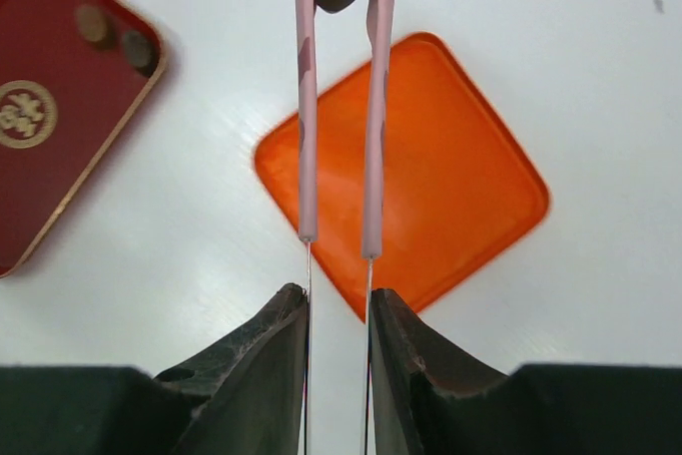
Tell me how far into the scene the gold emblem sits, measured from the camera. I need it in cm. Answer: 34.8
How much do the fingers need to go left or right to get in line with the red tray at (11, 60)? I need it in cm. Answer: left: 27.0
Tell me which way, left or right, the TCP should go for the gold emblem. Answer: left
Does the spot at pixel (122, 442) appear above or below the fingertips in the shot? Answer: below
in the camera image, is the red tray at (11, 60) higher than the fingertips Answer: yes
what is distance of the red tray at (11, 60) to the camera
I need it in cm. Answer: 34.7
